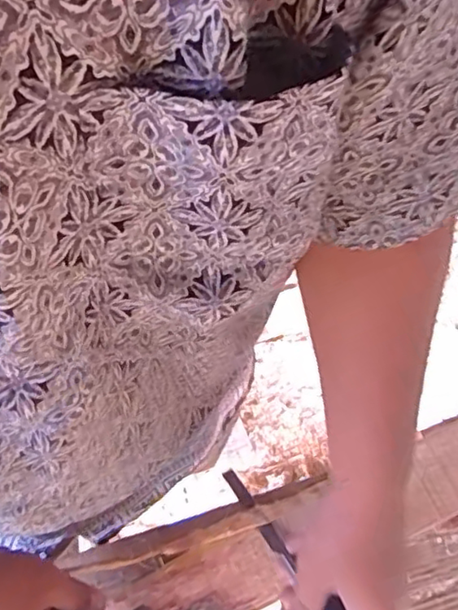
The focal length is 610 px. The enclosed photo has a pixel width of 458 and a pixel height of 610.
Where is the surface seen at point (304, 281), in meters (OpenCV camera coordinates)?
(0.045, -0.015, 0.377)

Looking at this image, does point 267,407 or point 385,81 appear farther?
point 267,407

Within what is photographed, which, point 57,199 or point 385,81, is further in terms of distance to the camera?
point 385,81

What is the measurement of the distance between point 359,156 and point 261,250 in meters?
0.060

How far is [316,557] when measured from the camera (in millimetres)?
439

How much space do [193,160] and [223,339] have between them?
0.471 feet

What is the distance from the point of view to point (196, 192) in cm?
20.0

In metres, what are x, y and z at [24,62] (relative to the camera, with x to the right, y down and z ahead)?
(-0.051, -0.061, 0.147)

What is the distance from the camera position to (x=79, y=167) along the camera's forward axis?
0.182 metres

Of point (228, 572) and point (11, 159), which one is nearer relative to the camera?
point (11, 159)

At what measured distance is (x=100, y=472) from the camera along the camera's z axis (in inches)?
12.53

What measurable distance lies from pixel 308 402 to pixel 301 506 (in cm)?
76.8

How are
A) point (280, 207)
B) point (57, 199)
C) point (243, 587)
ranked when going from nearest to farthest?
point (57, 199)
point (280, 207)
point (243, 587)

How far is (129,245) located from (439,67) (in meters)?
0.134

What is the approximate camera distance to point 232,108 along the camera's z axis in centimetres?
16.9

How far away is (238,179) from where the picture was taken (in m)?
0.195

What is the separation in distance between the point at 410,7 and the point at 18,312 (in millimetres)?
160

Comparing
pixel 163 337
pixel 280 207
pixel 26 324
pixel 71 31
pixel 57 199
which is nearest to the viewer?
pixel 71 31

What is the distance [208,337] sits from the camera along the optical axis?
0.981 feet

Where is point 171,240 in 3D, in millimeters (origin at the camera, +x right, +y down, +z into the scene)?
(-22, -25, 228)

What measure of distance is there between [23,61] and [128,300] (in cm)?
11.6

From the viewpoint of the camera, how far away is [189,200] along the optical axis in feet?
0.673

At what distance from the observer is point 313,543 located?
44.3 cm
